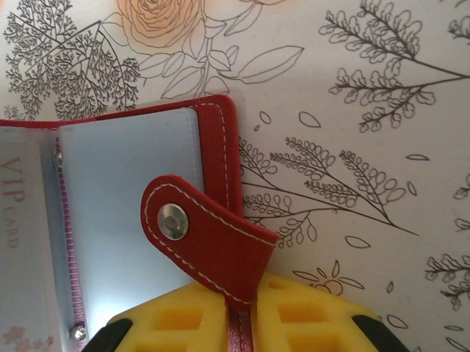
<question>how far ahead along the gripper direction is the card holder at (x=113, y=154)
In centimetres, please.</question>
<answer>2.2 cm</answer>
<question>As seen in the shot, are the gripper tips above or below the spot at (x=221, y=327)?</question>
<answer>above</answer>
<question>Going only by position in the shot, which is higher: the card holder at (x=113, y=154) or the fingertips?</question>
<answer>the card holder at (x=113, y=154)</answer>
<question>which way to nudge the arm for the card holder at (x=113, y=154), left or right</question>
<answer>left</answer>
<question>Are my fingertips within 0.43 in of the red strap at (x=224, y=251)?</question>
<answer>no</answer>
